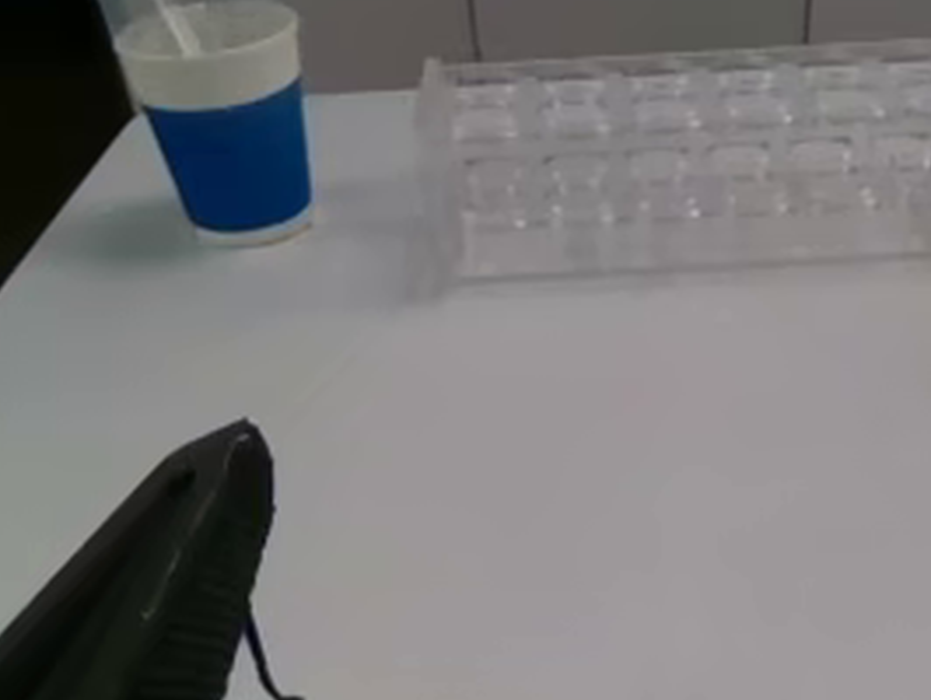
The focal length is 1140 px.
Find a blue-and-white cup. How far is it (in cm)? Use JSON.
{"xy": [222, 96], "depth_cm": 47.4}
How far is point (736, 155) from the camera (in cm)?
46.1
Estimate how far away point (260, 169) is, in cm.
50.1
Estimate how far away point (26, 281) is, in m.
0.506
